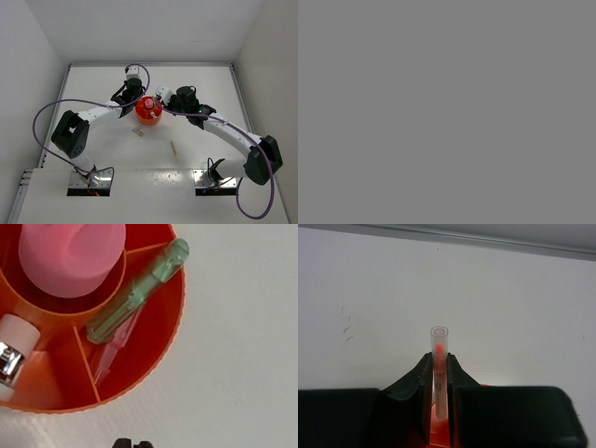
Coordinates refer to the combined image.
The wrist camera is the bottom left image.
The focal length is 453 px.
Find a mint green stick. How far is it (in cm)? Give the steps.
Position in the image: (139, 292)
Endpoints: (90, 341), (186, 242)
Size in the image = sqrt((186 - 90)**2 + (341 - 242)**2) = 138 px
Physical size ~ 8.2 cm
Distance from the camera = focal length * physical size / size in the image = 453 * 8.2 / 138 = 26.9 cm
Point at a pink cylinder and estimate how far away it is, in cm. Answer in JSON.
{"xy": [71, 230], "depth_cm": 17.6}
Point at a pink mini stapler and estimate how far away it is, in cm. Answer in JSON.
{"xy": [0, 358], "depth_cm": 22.9}
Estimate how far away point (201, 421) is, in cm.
35.7
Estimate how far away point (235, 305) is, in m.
0.38
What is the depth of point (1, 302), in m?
0.23
